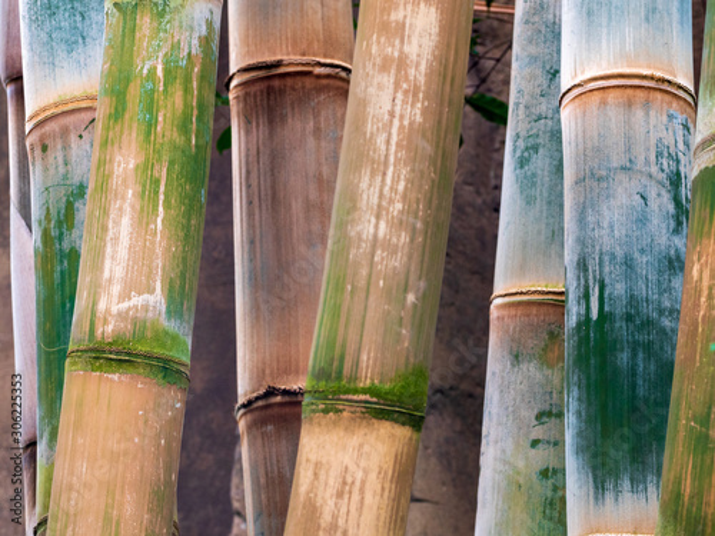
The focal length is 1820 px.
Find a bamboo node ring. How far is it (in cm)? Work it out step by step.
Pixel: (628, 83)
Edges: (562, 92), (688, 86)
Size in the image = sqrt((688 - 562)**2 + (92 - 86)**2) = 126 px
True size ~ 10.5 cm
Depth = focal length * true size / size in the image = 1820 * 10.5 / 126 = 151.7 cm
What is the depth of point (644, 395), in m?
1.467
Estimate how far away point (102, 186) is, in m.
1.447
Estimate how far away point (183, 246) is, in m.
1.434
